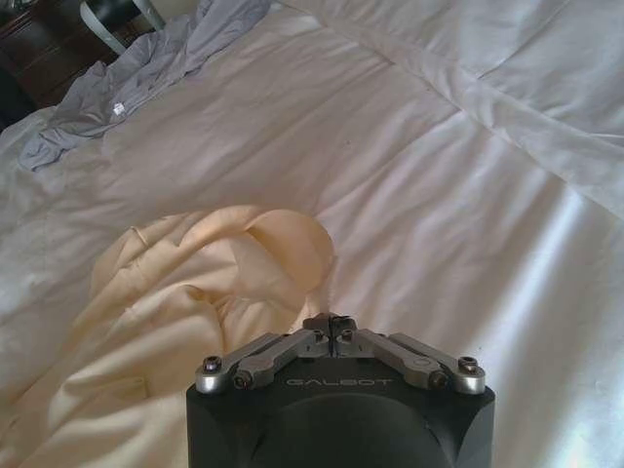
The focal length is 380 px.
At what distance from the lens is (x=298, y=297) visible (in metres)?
0.347

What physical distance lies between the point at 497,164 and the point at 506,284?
123 mm

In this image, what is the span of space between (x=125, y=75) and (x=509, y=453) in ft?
4.101

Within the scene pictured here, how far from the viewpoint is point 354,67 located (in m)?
0.565

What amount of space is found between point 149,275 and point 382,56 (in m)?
0.431

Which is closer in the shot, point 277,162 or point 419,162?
point 419,162

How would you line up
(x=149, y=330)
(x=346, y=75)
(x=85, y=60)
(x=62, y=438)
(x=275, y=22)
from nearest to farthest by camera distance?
(x=62, y=438) → (x=149, y=330) → (x=346, y=75) → (x=275, y=22) → (x=85, y=60)

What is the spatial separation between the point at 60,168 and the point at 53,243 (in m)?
0.324

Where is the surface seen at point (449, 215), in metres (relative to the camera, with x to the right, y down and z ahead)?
(0.123, -0.018, 0.330)

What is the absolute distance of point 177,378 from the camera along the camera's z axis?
325 mm

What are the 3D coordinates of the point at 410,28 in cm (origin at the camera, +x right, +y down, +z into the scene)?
(13.2, -26.7, 48.6)

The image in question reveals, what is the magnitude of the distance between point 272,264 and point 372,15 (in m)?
0.434

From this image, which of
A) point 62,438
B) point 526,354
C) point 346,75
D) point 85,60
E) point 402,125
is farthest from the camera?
point 85,60

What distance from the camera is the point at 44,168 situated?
937 millimetres

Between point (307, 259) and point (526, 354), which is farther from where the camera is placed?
point (307, 259)

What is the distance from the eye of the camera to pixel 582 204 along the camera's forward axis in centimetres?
27.6

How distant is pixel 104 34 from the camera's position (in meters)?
1.647

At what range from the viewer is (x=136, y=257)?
0.451 m

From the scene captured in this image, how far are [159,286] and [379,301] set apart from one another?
220 mm

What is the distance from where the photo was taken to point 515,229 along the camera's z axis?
29.2cm

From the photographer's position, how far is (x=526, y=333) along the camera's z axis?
9.53 inches

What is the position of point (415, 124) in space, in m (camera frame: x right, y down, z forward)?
(0.118, -0.123, 0.417)

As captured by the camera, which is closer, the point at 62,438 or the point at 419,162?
the point at 62,438
